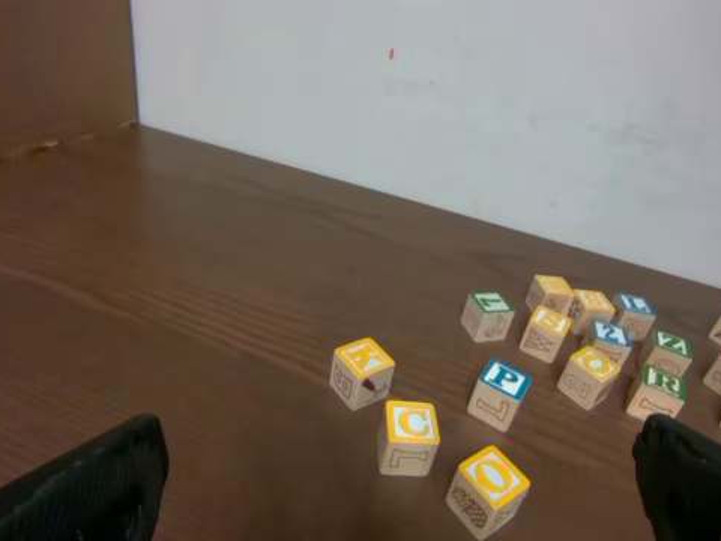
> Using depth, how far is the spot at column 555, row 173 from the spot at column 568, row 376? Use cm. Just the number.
29.4
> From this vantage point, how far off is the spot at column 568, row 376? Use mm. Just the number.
351
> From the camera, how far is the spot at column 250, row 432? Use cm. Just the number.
29.5
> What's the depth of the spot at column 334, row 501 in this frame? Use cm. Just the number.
26.4
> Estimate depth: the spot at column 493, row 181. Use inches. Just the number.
23.1
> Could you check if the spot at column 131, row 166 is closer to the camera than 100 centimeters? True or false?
true
